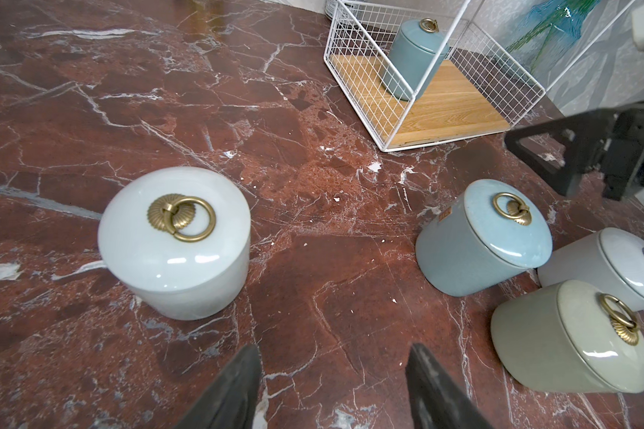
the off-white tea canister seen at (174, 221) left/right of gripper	left
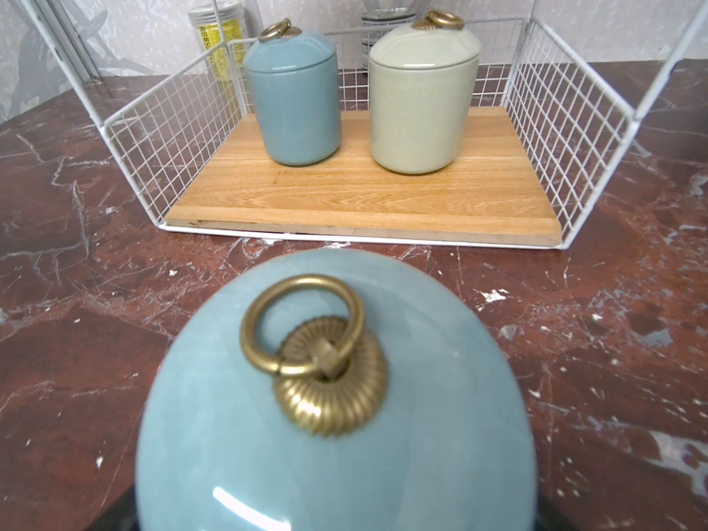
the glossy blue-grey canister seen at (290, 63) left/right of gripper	left
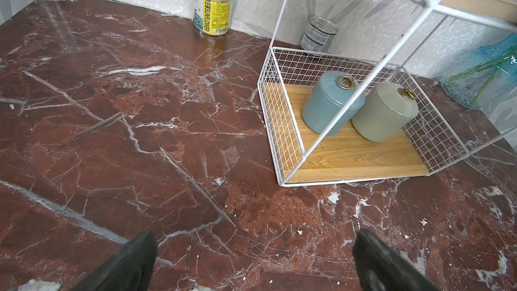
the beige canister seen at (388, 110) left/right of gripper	right
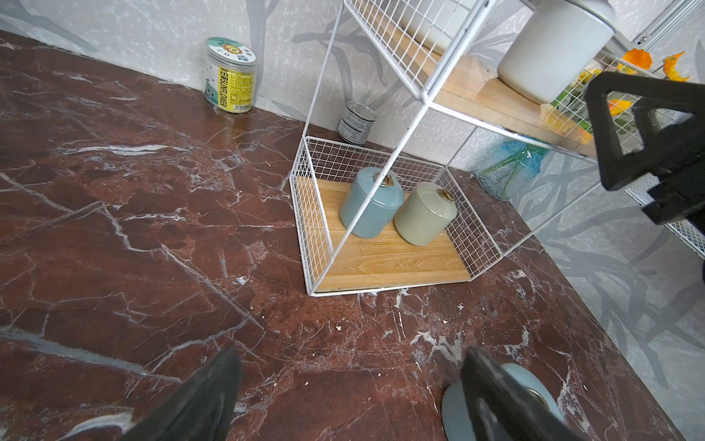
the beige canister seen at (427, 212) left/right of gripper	right
